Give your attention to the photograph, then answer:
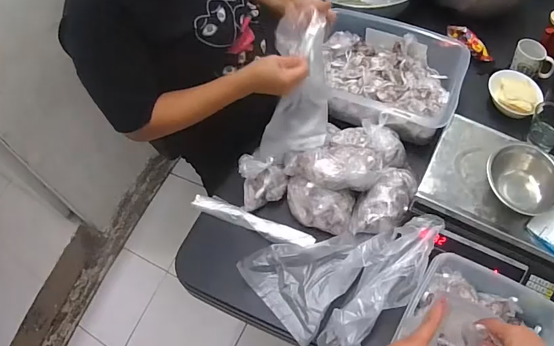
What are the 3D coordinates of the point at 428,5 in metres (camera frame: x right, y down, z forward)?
(0.436, -0.505, 1.102)

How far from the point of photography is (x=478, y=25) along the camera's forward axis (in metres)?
1.116

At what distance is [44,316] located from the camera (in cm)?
145.0

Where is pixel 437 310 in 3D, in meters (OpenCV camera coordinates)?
(0.185, 0.157, 0.436)

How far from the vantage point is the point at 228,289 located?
785 millimetres

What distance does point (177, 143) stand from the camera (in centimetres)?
92.2

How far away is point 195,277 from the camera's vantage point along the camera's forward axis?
81.3 centimetres

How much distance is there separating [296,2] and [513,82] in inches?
23.61

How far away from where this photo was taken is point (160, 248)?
174.7 cm

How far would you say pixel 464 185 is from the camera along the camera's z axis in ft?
2.341

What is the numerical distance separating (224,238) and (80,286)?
1.078m

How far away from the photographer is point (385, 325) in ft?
2.215

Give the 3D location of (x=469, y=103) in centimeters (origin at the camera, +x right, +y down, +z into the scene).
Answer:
(47.9, -18.2, 96.0)

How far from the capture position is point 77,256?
5.162 ft
